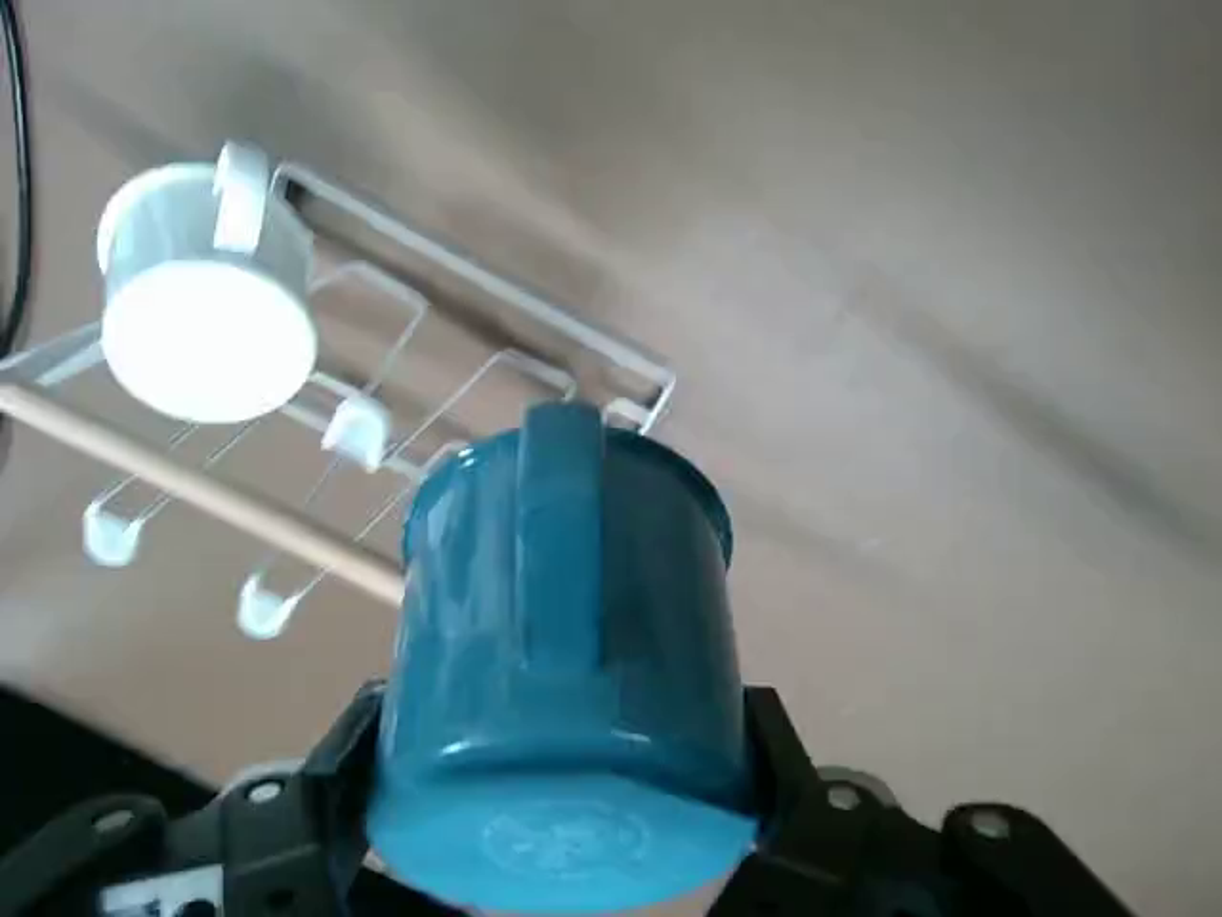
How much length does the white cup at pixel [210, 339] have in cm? The maximum extent of the white cup at pixel [210, 339] is roughly 9.1 centimeters.
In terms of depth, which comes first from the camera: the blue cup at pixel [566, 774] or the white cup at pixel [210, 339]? Looking at the blue cup at pixel [566, 774] and the white cup at pixel [210, 339], what sits nearer the lens is the blue cup.
